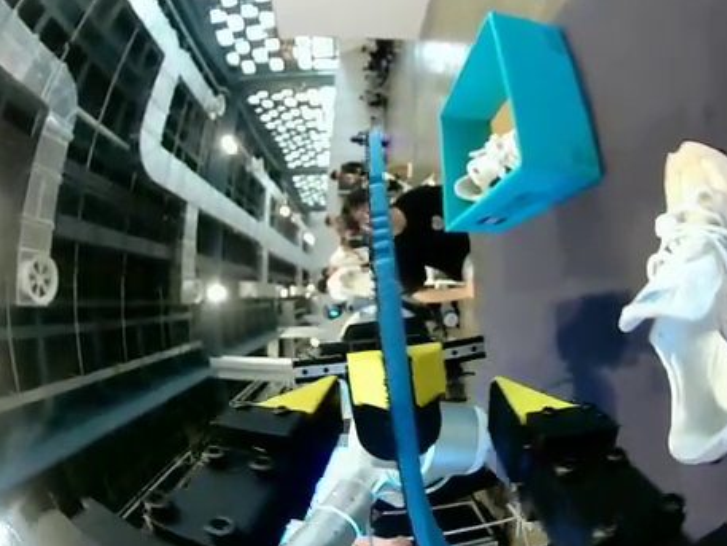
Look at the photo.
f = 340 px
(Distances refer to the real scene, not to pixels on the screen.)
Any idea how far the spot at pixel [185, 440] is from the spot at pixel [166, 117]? The distance is about 574 centimeters.
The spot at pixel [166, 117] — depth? It's roughly 467 centimeters from the lens.
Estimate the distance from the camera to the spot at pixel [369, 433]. Its depth is about 21 centimeters.
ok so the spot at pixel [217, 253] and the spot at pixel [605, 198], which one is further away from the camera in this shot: The spot at pixel [217, 253] is further.
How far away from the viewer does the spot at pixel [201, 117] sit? About 569 centimeters.
